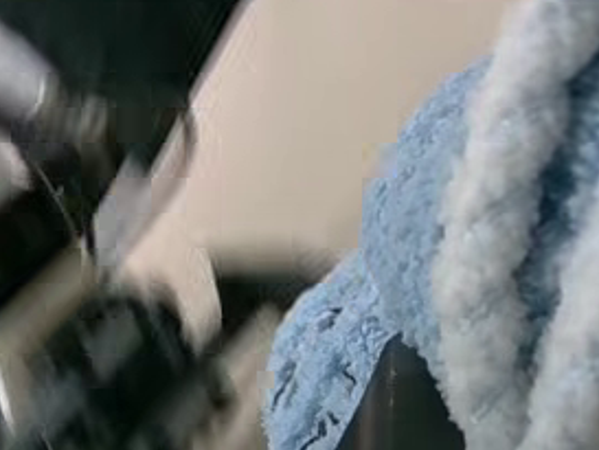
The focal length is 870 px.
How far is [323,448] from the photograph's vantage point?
0.103m

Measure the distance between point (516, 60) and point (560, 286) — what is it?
1.7cm

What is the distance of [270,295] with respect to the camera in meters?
0.290

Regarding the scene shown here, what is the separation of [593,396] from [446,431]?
0.47 inches

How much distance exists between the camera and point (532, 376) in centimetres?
6.2

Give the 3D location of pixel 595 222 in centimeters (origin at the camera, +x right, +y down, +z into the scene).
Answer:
(2.1, 0.0, 5.9)

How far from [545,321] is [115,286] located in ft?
0.782

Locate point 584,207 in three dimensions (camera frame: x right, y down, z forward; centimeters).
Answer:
(2.0, -0.1, 6.0)

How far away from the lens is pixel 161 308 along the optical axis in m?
0.293

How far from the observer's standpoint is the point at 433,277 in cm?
6.6

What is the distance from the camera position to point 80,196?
0.318m

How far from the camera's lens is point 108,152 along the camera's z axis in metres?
0.338

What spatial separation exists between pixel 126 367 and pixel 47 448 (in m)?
0.035

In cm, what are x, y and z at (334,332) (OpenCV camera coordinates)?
(0.5, 1.4, 11.0)

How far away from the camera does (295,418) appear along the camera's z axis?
111 mm

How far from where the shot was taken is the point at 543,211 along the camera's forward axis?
63 mm

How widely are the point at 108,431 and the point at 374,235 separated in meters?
0.202
